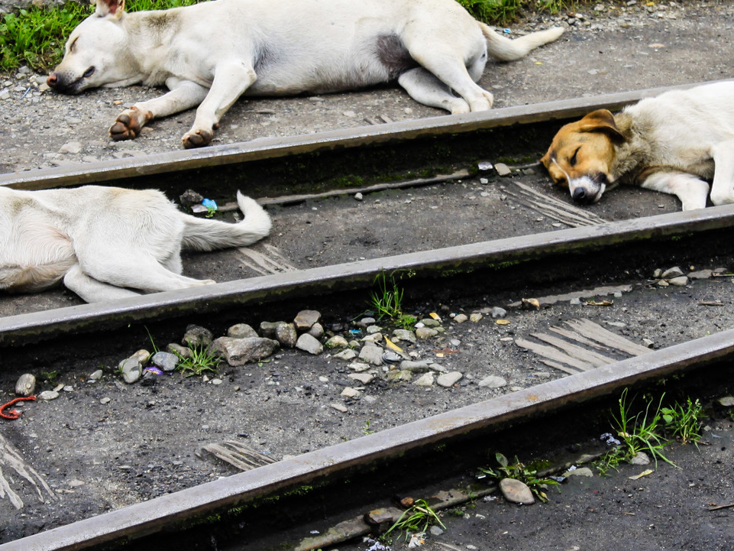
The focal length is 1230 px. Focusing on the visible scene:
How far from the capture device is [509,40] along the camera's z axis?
294 inches

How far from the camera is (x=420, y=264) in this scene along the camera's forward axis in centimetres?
486

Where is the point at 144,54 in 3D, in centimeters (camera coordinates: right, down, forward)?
(-125, -125, 698)

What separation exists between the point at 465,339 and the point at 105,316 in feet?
4.43

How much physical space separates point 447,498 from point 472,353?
94 centimetres

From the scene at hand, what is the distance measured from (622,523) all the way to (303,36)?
396 cm

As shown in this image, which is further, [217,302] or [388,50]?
[388,50]

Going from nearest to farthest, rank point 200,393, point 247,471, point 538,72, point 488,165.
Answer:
point 247,471
point 200,393
point 488,165
point 538,72

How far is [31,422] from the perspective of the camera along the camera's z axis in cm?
430

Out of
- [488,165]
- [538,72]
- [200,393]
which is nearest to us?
[200,393]

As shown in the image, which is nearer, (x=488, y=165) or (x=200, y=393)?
(x=200, y=393)

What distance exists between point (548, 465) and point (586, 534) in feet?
1.09

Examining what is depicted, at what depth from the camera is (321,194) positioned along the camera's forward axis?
19.2ft

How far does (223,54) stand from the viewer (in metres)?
6.77

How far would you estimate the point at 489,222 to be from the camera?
5611 mm

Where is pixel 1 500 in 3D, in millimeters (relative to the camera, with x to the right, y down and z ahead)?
(-1134, 701, 3935)

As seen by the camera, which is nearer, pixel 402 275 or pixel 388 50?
pixel 402 275

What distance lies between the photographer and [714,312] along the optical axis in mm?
4872

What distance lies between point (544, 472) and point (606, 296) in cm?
128

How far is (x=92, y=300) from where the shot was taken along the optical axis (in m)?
4.94

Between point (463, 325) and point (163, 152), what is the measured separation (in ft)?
6.13

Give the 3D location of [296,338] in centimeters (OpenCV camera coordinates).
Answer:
(-27, 24, 473)

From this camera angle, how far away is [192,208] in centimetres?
560
